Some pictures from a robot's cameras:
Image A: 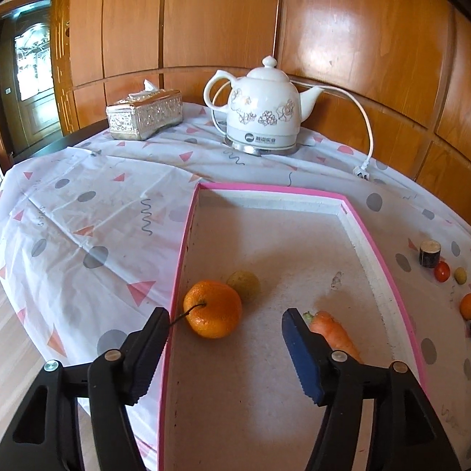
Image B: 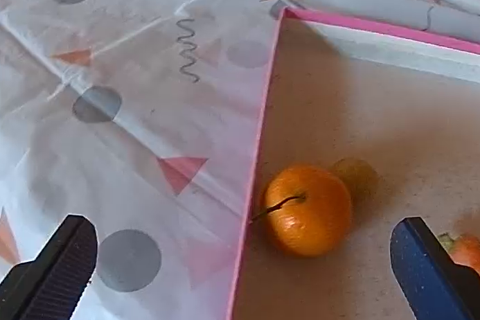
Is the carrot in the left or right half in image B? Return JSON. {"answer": "right"}
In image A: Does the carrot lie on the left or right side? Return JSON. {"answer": "right"}
